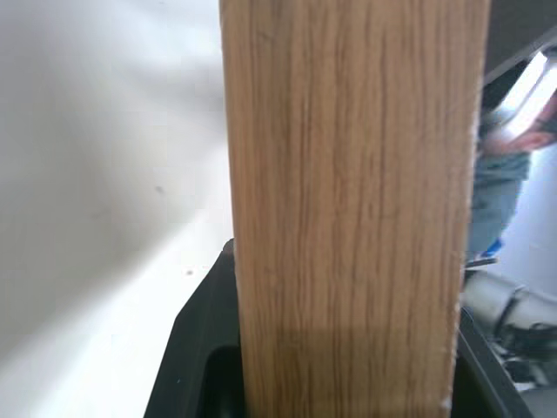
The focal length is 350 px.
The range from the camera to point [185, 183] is 7.4 inches.
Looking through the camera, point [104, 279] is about 5.1 inches away.
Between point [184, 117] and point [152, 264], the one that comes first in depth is point [152, 264].
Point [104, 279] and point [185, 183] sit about 2.8 inches from each other.
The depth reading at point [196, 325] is 2.5 inches.
